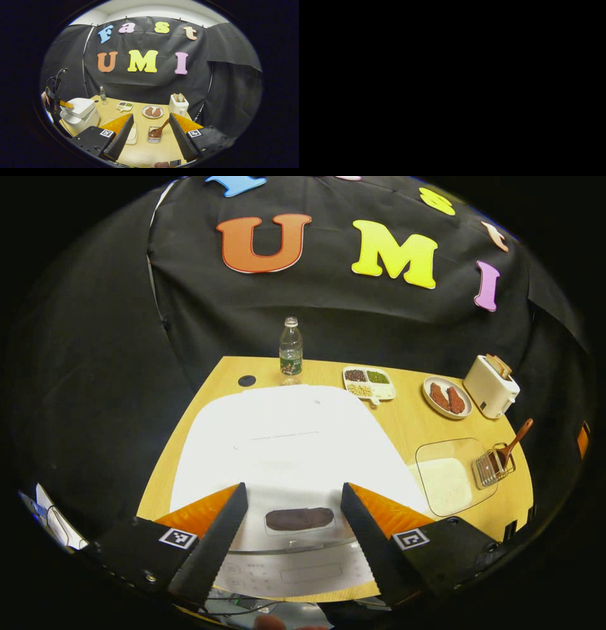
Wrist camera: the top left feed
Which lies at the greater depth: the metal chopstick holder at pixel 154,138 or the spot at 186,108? The spot at 186,108 is more distant.
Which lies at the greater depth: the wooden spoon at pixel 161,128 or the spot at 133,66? The spot at 133,66 is more distant.
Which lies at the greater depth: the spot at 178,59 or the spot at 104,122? The spot at 178,59 is more distant.
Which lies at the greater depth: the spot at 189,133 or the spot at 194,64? The spot at 194,64 is more distant.
